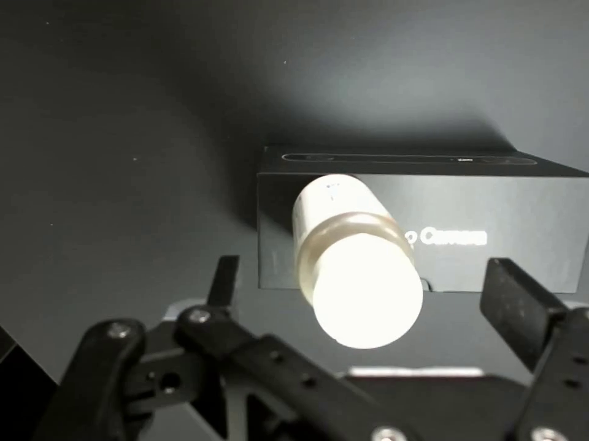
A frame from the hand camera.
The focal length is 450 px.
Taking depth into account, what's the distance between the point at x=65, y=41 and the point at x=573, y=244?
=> ~14.5 in
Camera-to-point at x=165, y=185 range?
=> ~14.3 in
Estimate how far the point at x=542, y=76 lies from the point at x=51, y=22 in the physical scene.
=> ~14.3 in
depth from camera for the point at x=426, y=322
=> ~16.1 in
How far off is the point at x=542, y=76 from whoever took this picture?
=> ~13.5 in
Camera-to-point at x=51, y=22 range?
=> ~12.6 in
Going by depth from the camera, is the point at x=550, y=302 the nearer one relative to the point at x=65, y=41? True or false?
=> True
